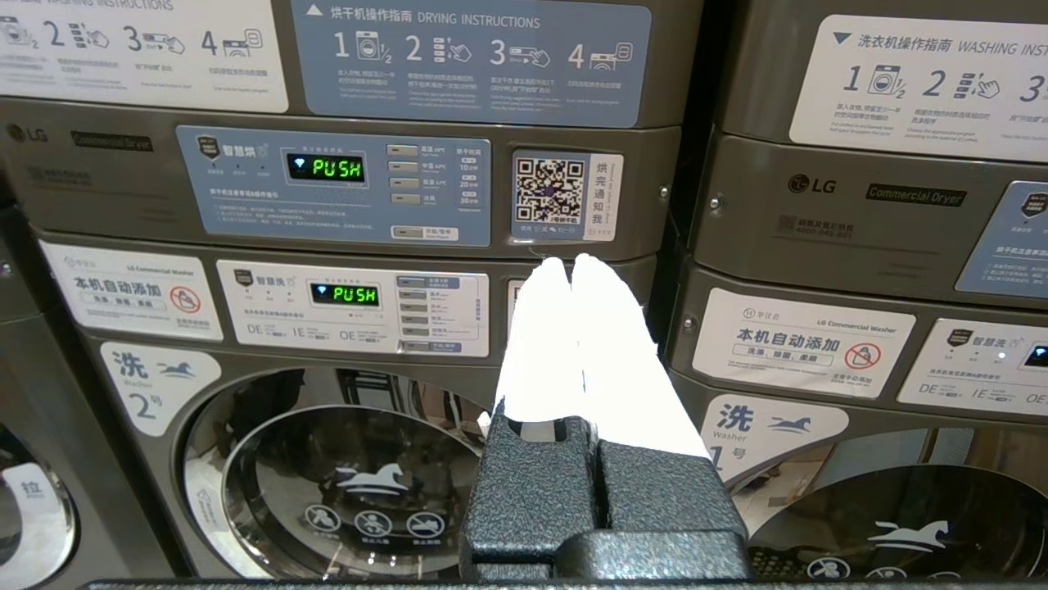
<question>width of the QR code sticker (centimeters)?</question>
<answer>6.2 centimetres.</answer>
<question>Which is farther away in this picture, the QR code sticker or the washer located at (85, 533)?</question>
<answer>The washer.</answer>
